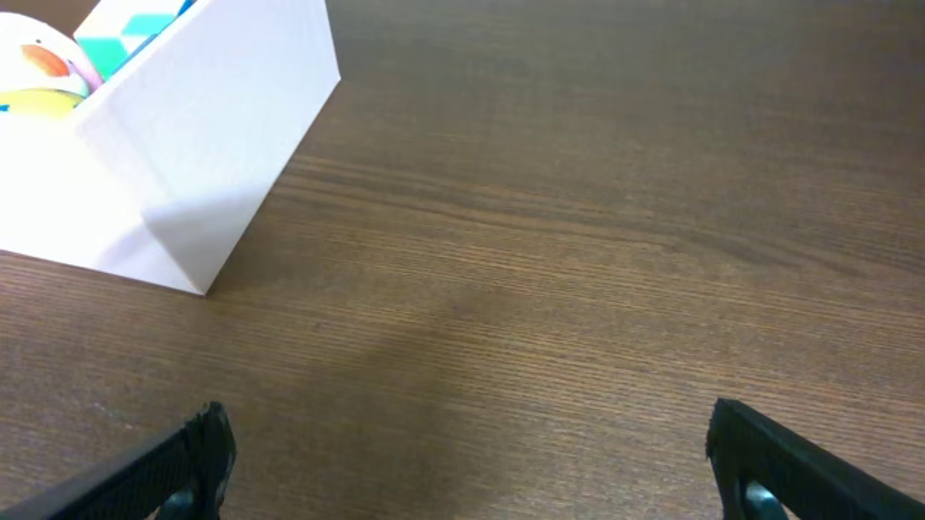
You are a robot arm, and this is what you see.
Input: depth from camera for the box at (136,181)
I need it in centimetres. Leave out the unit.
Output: 17.2
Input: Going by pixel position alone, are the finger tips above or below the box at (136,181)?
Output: below
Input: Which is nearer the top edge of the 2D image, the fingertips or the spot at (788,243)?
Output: the spot at (788,243)
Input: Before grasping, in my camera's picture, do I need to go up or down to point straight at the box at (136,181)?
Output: up
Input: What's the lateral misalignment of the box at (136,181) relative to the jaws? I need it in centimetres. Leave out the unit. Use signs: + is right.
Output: -12.0
